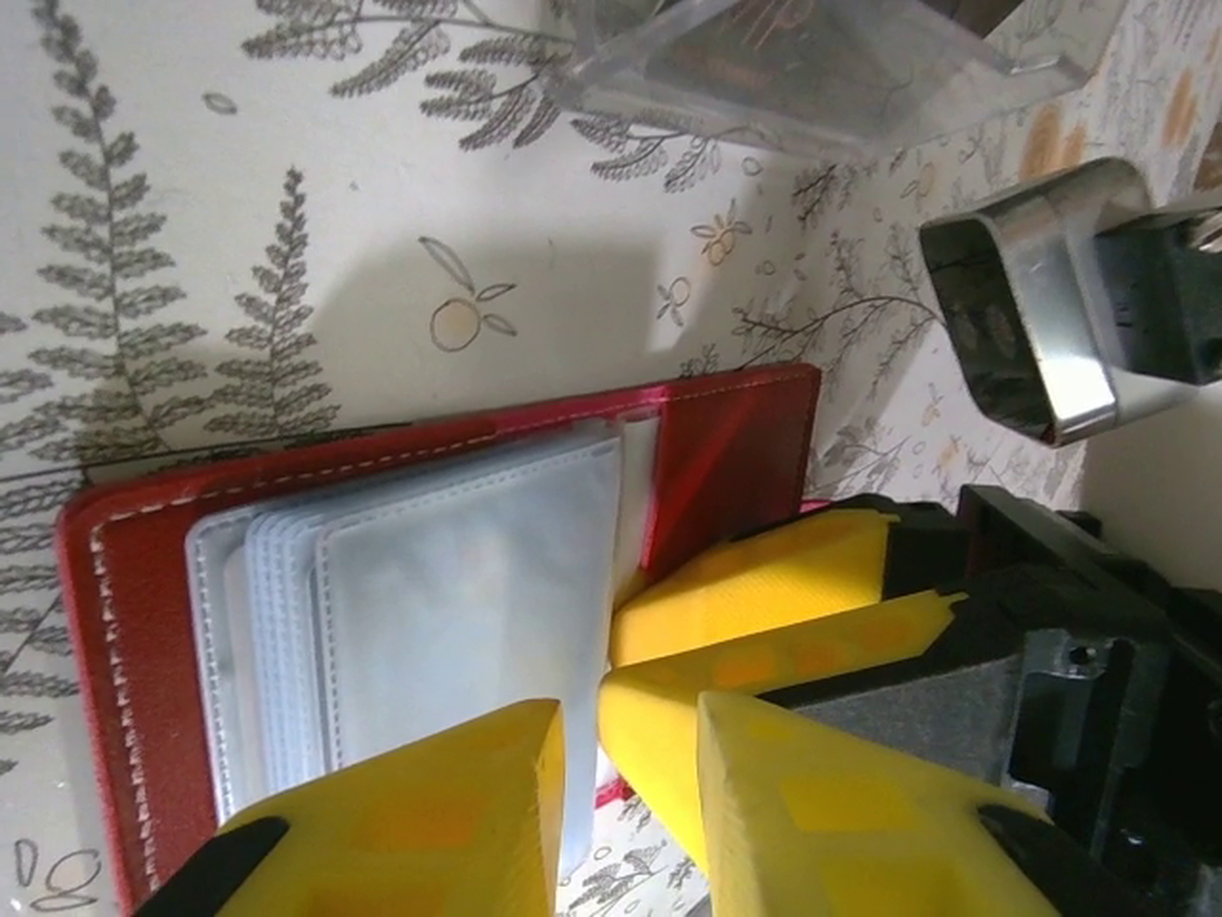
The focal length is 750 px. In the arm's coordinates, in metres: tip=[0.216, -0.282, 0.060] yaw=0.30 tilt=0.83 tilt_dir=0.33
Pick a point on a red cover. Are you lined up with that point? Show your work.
Red cover: at (736, 428)
Going straight down, the gripper lands at: (469, 625)
Gap right in the picture: about 0.081 m
Gap up in the picture: about 0.005 m
Picture right, in the arm's axes = (cos(yaw), sin(yaw)) = (cos(0.30), sin(0.30)) = (0.955, 0.296)
Picture up, in the arm's axes = (-sin(yaw), cos(yaw)) = (-0.296, 0.955)
Move = gap right * picture right + gap up * picture up = 0.081 * (0.955, 0.296) + 0.005 * (-0.296, 0.955) = (0.076, 0.029) m
Target = tip + move = (0.216, -0.282) + (0.076, 0.029) = (0.292, -0.253) m
Length of the move = sqrt(0.076^2 + 0.029^2) = 0.081 m
Lined up (within 0.02 m)? 0.081 >= 0.02, so no
